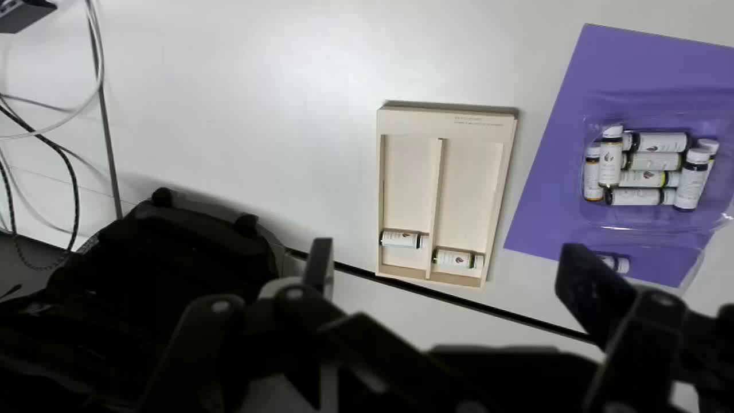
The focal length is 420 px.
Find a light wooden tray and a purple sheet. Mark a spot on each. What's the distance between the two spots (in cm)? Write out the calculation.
Light wooden tray: pixel (453, 121), depth ≈ 56.5 cm
Purple sheet: pixel (556, 178), depth ≈ 59.4 cm
Difference across the image ≈ 16.8 cm
Depth difference = 59.4 − 56.5 = 2.9 cm
Distance = √(difference across the image² + depth difference²) = √(16.8² + 2.9²) = 17.0 cm
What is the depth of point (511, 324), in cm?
74.0
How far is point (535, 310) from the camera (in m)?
0.71
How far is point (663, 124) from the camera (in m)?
0.53
